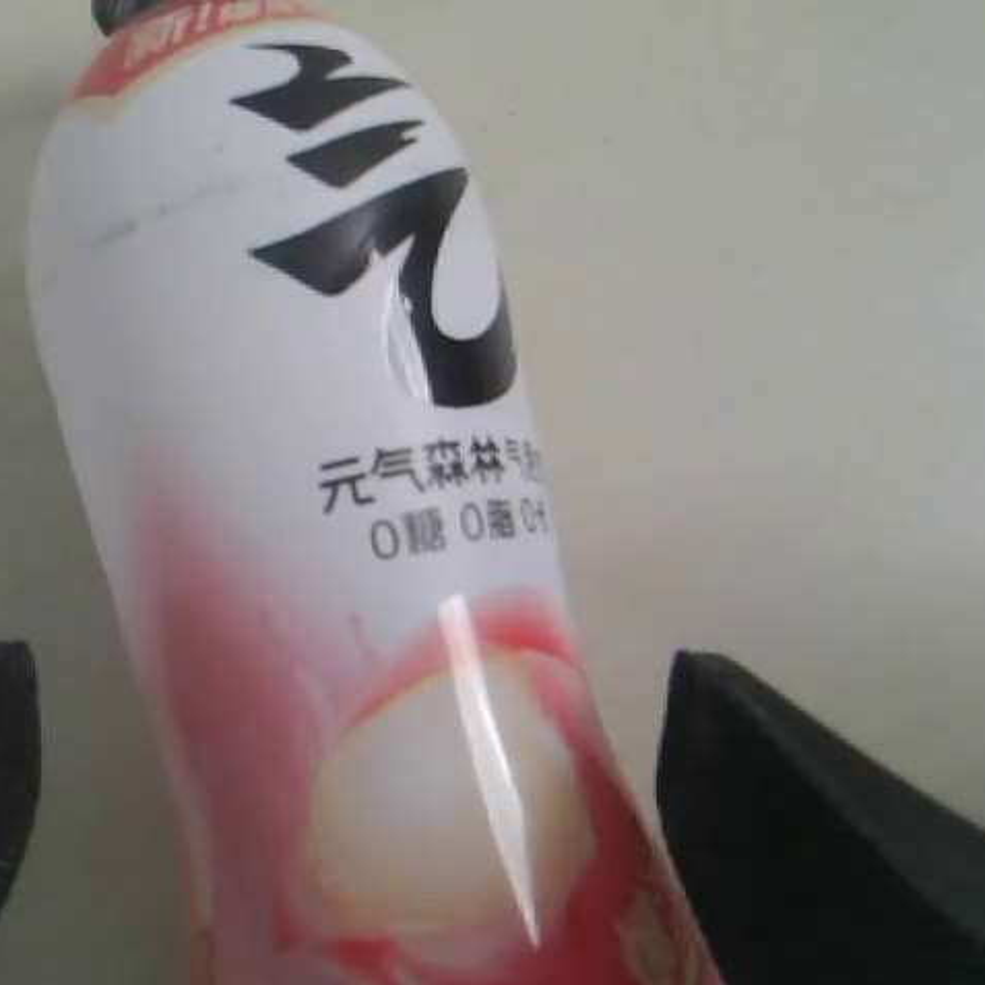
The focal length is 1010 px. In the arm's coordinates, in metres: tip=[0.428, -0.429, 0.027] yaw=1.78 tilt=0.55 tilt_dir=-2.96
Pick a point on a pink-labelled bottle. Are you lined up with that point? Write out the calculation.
Pink-labelled bottle: pixel (269, 300)
Going straight down, the gripper lands at: (365, 720)
Offset right in the image ≈ -0.012 m
Offset up in the image ≈ 0.046 m
Image right, in the arm's axes = (cos(yaw), sin(yaw)) = (cos(1.78), sin(1.78)) = (-0.208, 0.978)
Image up, in the arm's axes = (-sin(yaw), cos(yaw)) = (-0.978, -0.208)
Move = offset right × image right + offset up × image up = -0.012 × (-0.208, 0.978) + 0.046 × (-0.978, -0.208) = (-0.042, -0.021) m
Goal = tip + move = (0.428, -0.429) + (-0.042, -0.021) = (0.386, -0.450) m
Distance to move = √((-0.042)² + (-0.021)²) = 0.047 m
Lined up (within 0.02 m)? 0.047 ≥ 0.02, so no
